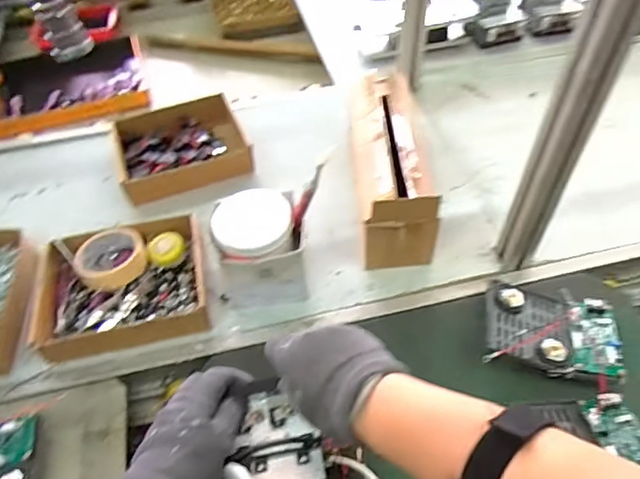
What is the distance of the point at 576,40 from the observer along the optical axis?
48.2cm

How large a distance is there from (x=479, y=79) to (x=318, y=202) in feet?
1.576

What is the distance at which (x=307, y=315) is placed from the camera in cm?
70.6

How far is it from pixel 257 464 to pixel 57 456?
0.285m

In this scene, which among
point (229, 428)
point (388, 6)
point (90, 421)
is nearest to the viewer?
point (229, 428)

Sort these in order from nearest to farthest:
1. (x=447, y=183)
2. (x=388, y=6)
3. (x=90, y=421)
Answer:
(x=90, y=421) → (x=447, y=183) → (x=388, y=6)

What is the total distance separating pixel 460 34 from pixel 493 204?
541 mm

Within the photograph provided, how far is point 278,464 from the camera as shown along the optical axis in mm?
453

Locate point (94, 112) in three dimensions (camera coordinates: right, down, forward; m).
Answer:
(-0.484, -0.273, 1.098)

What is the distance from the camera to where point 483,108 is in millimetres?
969

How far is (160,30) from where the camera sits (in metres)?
1.521

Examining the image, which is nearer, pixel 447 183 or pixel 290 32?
pixel 447 183

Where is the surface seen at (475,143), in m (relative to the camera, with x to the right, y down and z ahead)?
(0.274, -0.170, 0.900)

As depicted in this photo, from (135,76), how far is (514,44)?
885 mm

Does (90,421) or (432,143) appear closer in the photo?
(90,421)

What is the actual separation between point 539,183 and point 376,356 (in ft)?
1.115

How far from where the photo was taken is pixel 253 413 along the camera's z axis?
18.83 inches

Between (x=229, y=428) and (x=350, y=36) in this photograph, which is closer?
(x=229, y=428)

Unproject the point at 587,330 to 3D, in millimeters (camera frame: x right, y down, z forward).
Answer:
(330, 113, 631)

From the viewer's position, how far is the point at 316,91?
1.053 meters

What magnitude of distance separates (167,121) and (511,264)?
650 mm

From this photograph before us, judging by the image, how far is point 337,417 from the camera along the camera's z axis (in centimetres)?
35.9

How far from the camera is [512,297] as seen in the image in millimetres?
664
